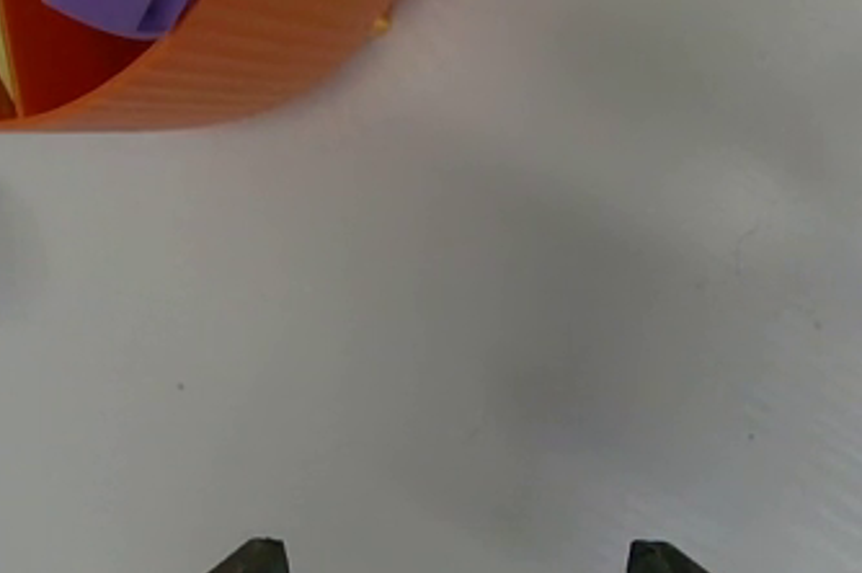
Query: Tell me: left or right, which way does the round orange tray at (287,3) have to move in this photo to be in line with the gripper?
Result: Right.
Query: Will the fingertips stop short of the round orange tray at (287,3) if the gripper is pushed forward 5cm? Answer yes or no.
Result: Yes.
